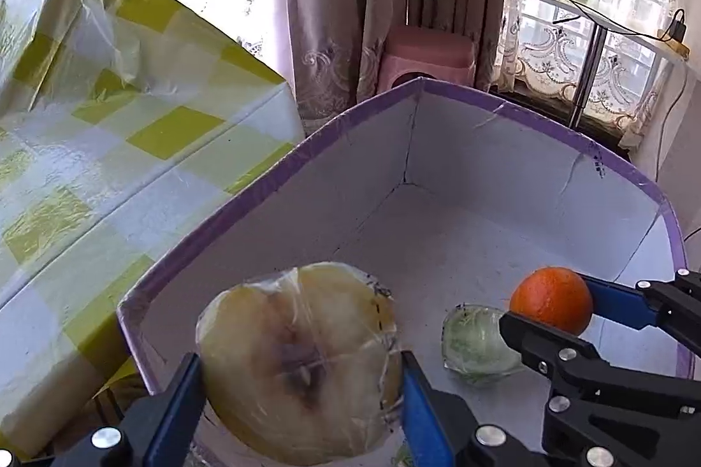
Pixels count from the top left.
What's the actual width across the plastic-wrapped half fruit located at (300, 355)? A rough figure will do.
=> 6 cm
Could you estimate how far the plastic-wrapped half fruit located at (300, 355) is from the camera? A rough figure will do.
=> 10 cm
